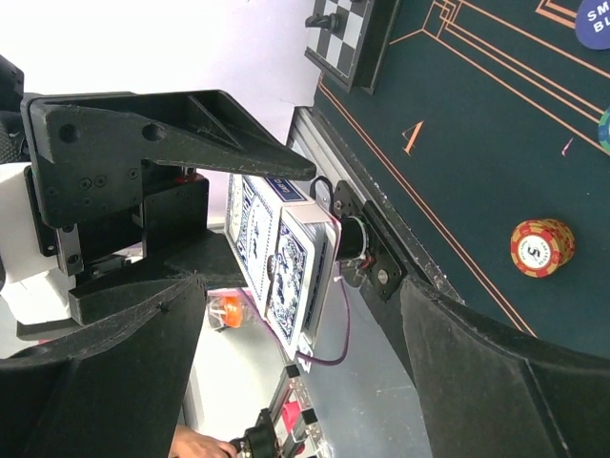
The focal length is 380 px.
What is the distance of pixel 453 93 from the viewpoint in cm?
38.4

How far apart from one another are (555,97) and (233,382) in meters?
1.434

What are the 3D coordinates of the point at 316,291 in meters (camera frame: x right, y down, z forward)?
(0.005, 0.025, 0.160)

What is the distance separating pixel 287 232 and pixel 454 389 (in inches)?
3.67

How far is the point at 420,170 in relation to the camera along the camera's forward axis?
17.29 inches

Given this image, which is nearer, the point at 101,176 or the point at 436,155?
the point at 101,176

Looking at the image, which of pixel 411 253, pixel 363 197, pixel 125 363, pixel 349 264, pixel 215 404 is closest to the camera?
pixel 125 363

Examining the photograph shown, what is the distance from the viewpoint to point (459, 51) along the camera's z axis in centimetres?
37.0

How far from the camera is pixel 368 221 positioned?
0.543 m

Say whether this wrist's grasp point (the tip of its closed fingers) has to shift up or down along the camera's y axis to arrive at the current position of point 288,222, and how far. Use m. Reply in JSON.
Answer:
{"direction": "up", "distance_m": 0.024}

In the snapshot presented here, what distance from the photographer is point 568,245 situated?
28.5 cm

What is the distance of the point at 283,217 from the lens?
0.544 ft

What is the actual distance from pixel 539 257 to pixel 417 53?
0.266 m

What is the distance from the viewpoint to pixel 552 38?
29.0 centimetres

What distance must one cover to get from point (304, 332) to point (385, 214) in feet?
1.202

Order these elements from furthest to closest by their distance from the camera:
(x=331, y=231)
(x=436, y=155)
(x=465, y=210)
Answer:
(x=436, y=155) > (x=465, y=210) > (x=331, y=231)

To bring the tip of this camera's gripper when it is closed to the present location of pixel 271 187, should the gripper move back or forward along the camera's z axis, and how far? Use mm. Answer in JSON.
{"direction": "forward", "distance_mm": 30}

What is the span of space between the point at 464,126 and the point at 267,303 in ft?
0.962

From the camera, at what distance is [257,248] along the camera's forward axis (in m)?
0.197

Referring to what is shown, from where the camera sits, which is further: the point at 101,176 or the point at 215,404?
the point at 215,404

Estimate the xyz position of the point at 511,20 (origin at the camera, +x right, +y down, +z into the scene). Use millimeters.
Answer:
(177, -183, 318)

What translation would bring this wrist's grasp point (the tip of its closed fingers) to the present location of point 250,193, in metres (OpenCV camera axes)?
(-0.027, -0.040, 0.047)

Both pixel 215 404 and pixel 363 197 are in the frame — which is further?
pixel 215 404

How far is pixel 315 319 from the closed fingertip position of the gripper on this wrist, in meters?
0.026

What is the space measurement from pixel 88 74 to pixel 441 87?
50.0 centimetres

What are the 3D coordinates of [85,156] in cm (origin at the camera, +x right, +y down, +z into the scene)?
(-9.5, -3.3, 16.1)

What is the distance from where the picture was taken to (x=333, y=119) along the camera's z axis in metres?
0.611
